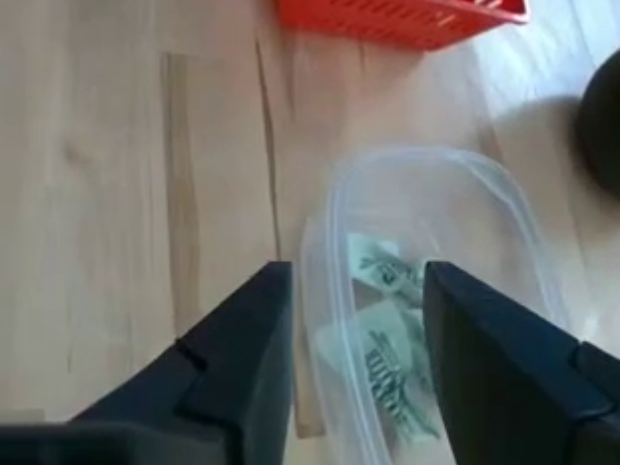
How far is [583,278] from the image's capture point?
1.107ft

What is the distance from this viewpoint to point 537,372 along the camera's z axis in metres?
0.070

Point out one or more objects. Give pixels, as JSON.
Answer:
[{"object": "clear plastic tub", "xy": [525, 278]}]

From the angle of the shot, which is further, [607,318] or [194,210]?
[607,318]

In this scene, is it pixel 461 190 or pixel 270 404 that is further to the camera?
pixel 461 190

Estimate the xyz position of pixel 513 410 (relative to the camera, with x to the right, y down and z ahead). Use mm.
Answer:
(23, 20, 74)

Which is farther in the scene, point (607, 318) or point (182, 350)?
point (607, 318)

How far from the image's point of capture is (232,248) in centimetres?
25.3

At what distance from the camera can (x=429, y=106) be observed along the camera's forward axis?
32.1cm

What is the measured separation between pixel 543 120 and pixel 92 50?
241 millimetres

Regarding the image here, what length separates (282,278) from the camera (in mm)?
100

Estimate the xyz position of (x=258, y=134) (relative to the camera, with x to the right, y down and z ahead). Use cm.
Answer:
(-2.2, -4.1, 27.2)

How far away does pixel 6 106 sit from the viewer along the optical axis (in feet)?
0.745

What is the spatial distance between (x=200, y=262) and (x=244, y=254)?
0.018 m

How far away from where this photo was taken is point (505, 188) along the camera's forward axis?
0.878 ft

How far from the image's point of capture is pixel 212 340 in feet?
0.255

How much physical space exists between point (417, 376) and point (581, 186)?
169 millimetres

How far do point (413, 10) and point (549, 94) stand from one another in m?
0.132
